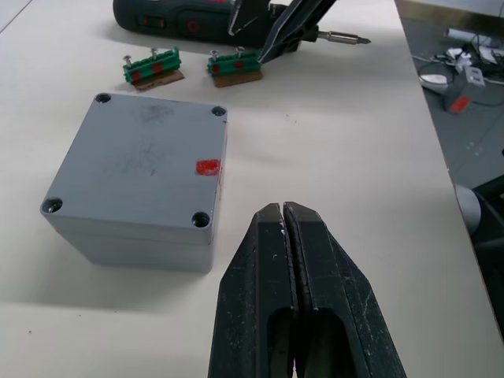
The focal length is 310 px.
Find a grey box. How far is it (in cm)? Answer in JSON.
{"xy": [134, 196], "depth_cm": 13.2}
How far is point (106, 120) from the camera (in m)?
0.153
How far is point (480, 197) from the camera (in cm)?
33.6
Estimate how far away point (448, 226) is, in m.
0.215
